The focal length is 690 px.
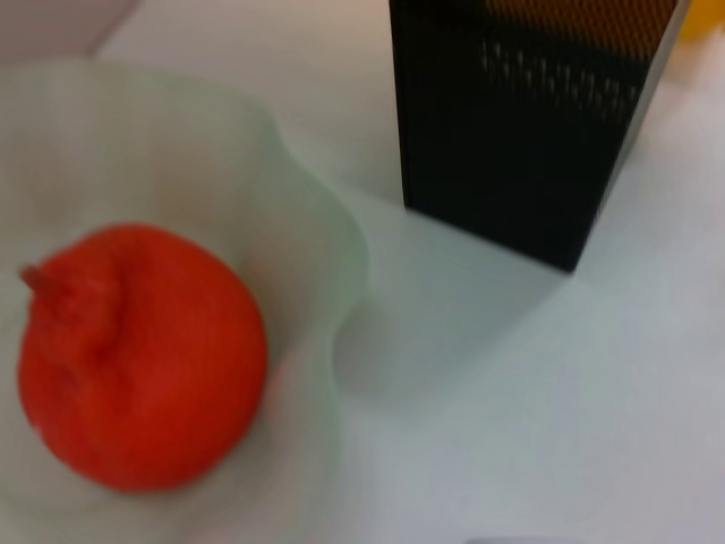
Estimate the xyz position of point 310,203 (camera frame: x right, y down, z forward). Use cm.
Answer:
(-1.5, -2.4, 23.2)

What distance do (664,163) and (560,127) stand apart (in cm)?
10.3

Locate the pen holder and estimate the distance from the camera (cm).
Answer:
[521,112], 20.0 cm

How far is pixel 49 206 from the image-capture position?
0.28m

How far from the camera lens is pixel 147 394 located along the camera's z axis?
198 mm

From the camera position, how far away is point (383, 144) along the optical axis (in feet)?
0.97

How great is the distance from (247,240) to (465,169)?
0.08 m

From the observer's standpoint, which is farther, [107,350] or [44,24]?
[44,24]

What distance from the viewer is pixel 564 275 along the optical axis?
0.26 m

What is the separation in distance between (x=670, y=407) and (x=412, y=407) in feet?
0.28

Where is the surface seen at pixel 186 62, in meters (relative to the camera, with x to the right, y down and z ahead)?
(-0.080, -0.101, 0.331)

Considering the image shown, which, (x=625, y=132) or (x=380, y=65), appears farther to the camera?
(x=380, y=65)

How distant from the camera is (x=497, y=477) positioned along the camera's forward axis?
23.0 cm

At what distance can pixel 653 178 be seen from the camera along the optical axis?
27.5cm

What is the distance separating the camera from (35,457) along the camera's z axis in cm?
24.8

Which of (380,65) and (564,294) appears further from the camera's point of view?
(380,65)

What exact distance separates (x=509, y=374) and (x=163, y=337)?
12.0 centimetres

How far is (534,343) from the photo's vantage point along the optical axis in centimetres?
25.0
